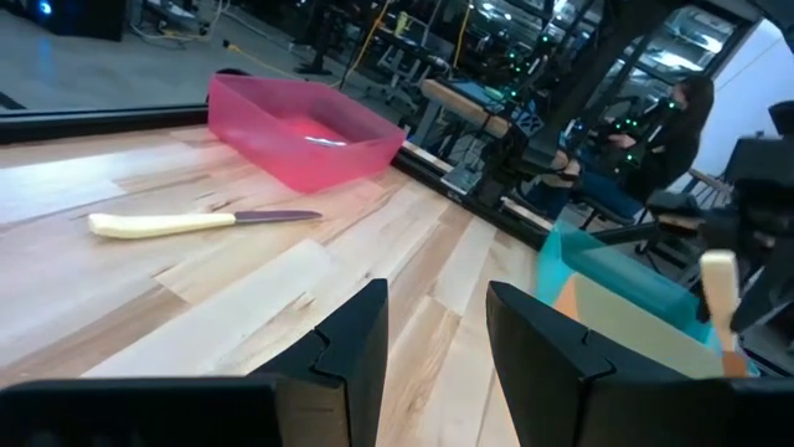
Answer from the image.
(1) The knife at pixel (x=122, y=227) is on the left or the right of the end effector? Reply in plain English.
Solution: Left, I think.
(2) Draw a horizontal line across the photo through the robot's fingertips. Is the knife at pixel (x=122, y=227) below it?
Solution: No.
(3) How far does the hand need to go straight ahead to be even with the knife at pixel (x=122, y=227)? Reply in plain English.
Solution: That'd be 7.1 inches.
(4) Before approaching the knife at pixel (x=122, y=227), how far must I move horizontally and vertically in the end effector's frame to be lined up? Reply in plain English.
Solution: You'd move 8.6 inches left and 1.8 inches down.
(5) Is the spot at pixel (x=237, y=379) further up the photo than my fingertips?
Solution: No.
